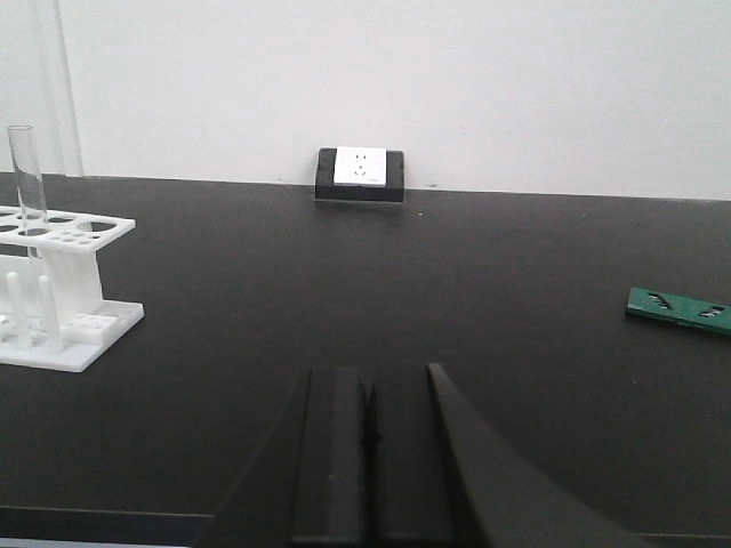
Q1. How far away does point column 211, row 227 sit from the point where this was shot in centimeters?
A1. 75.2

Q2. How far away does point column 499, row 332 sit from the point where this was shot in centimeters?
A2. 51.8

Q3. How far away does point column 40, row 418 sit from the point where this was shot in centimeters?
A3. 38.6

Q4. How far away does point column 531, row 321 sit from the point where this was shot in centimeters?
A4. 54.1

Q5. How far away does point column 657, row 301 sit from the point where this was shot in centimeters?
A5. 58.2

Q6. How far away does point column 601, row 183 sit from the point where this was shot in centimeters?
A6. 100.3

Q7. Distance of point column 17, row 263 from the lens in centimeters?
A7. 44.3

